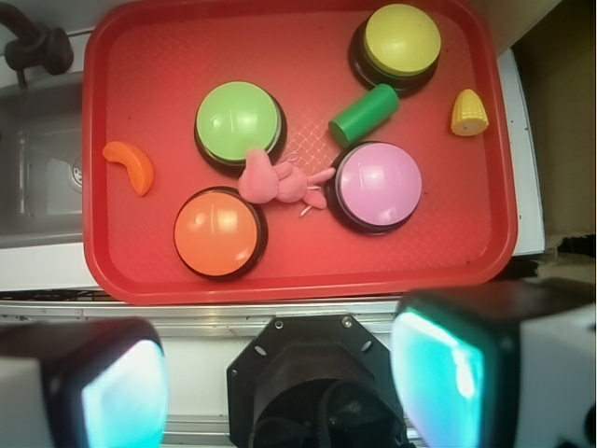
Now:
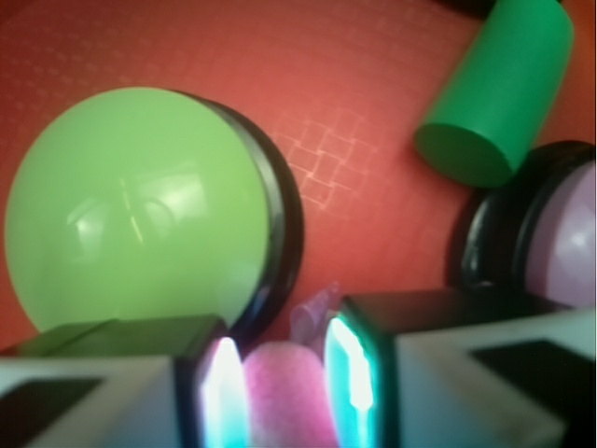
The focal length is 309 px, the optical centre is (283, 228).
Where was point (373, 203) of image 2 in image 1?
[310, 146]
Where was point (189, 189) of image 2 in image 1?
[252, 118]
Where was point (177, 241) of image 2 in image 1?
[244, 131]
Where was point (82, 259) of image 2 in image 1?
[214, 129]
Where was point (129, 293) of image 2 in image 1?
[226, 142]
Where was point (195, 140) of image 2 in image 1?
[256, 105]
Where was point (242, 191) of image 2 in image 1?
[266, 123]
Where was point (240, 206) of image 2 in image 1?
[264, 127]
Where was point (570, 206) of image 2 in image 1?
[357, 153]
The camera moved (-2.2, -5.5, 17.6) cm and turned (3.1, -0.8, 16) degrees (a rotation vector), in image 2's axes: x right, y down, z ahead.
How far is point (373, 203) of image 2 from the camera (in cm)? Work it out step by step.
Same point in image 1: (310, 146)
Lens distortion: small
Corrected for the turn = (310, 146) rotated by (-3.1, 0.8, -16) degrees = (293, 159)
Parallax in x = 293 - 373 = -80 px
Pixels from centre = 293 - 283 = 10 px
Depth = (focal length * move right - pixels from centre * move ahead) / parallax = (309 * (-2.2) - 10 * 17.6) / (-80) = (-679.8 - 176) / (-80) = -855.8 / (-80) = 10.7 cm
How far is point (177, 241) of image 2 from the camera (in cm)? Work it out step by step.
Same point in image 1: (244, 131)
Lens distortion: small
Corrected for the turn = (244, 131) rotated by (-3.1, 0.8, -16) degrees = (226, 163)
Parallax in y = 163 - 241 = -78 px
Pixels from centre = 163 - 228 = -65 px
Depth = (focal length * move down - pixels from centre * move ahead) / parallax = (309 * (-5.5) - (-65) * 17.6) / (-78) = (-1699.5 - (-1144)) / (-78) = -555.5 / (-78) = 7.1 cm
